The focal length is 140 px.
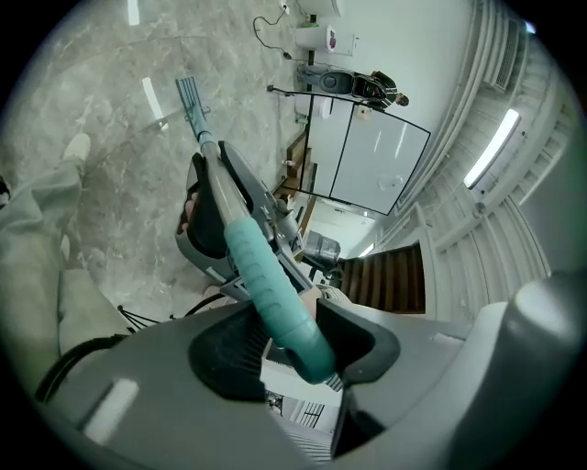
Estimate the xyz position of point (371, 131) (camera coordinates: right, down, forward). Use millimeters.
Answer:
(806, -1056, 1120)

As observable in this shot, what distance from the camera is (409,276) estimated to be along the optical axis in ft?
6.397

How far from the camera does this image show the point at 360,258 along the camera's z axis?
10.322 feet

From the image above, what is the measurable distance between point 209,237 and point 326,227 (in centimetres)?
442.5

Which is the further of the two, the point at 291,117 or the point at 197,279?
the point at 291,117

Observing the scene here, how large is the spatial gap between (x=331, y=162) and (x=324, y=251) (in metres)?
1.945

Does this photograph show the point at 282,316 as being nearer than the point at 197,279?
Yes

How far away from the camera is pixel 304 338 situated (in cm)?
6.8

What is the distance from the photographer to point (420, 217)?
80.32 inches

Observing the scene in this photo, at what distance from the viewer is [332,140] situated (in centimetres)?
243.5

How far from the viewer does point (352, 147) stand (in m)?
1.304

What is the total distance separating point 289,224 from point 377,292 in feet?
9.562

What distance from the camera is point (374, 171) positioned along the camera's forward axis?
4.595 ft

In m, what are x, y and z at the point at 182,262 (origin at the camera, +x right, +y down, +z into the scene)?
(-0.746, 0.188, 0.782)

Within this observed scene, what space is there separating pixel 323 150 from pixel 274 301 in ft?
10.573

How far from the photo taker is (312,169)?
3055 millimetres

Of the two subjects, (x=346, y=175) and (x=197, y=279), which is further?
(x=346, y=175)
